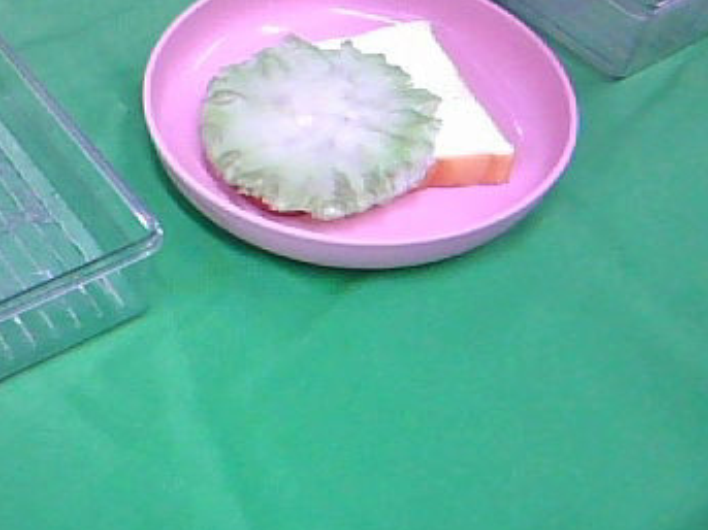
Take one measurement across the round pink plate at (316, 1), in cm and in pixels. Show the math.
True span: about 20.7 cm
Edge pixels: (145, 115), (576, 115)
Span in pixels = 576 - 145 = 431 px
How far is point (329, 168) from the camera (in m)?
0.473
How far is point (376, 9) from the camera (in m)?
0.559
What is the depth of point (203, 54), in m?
0.536
